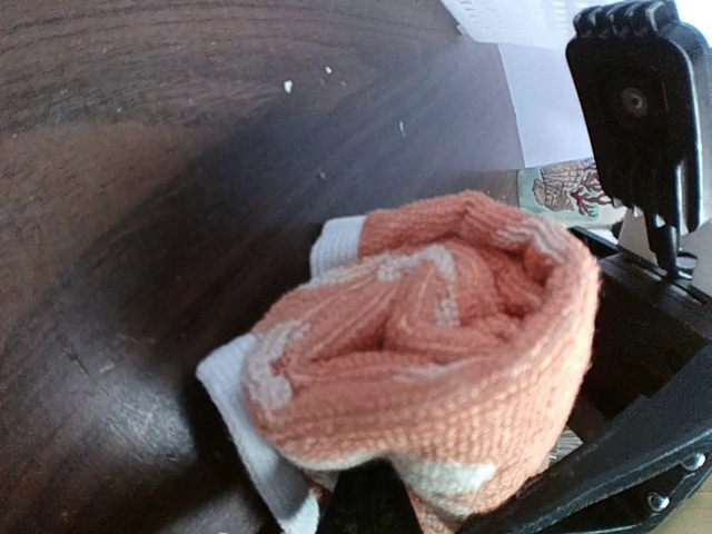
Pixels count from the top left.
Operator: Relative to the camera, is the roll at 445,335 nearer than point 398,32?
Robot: yes
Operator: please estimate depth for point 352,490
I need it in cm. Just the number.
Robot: 7.0
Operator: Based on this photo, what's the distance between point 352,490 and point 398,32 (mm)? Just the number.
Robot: 175
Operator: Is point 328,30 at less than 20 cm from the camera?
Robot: yes
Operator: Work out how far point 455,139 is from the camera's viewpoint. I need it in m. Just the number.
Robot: 0.204
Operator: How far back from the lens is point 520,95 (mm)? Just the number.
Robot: 454
